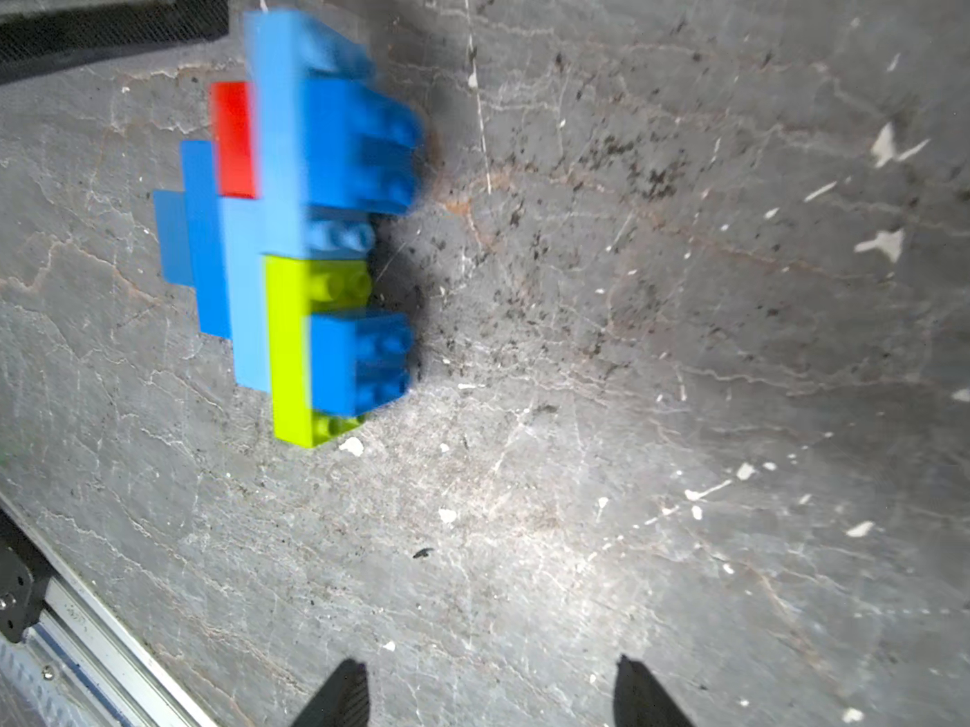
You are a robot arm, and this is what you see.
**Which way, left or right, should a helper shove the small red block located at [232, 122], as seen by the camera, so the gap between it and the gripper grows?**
left

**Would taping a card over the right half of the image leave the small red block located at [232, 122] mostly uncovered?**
yes

